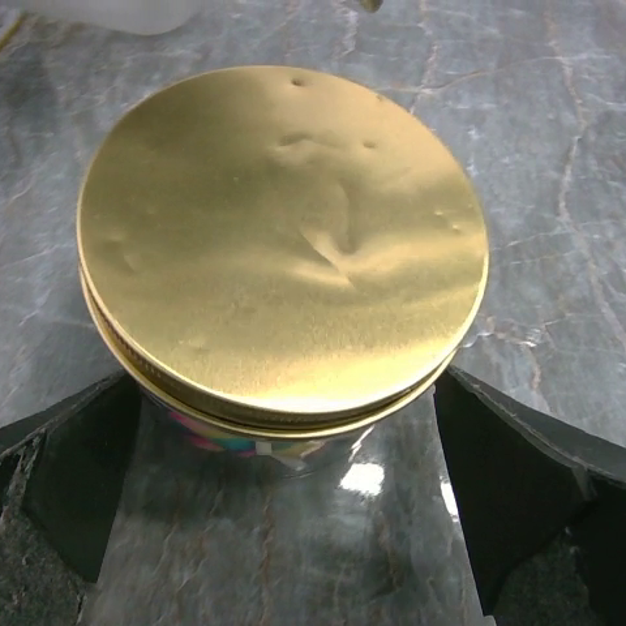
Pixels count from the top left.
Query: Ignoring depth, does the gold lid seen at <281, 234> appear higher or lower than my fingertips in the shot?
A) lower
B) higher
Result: B
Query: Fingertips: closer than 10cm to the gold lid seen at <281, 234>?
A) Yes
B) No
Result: A
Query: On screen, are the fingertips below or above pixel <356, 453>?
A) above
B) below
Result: A
